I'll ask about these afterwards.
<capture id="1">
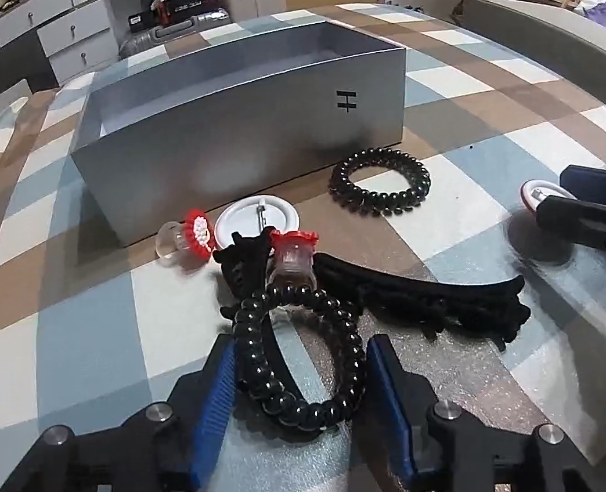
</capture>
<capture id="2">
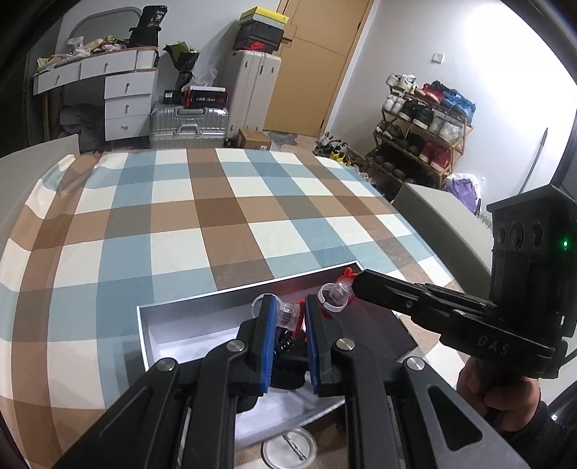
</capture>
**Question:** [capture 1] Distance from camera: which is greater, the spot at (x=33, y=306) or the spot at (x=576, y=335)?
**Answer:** the spot at (x=33, y=306)

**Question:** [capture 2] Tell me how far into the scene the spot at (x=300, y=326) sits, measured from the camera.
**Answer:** 12.3 cm

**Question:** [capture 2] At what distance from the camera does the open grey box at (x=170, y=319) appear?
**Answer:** 13.4 cm

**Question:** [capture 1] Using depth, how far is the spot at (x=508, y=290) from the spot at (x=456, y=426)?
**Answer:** 7.8 cm

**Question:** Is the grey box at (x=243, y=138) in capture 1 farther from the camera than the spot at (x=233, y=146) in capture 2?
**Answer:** no

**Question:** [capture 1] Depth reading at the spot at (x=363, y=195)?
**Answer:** 17.5 cm

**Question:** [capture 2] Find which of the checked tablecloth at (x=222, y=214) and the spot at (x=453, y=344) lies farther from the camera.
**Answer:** the checked tablecloth at (x=222, y=214)

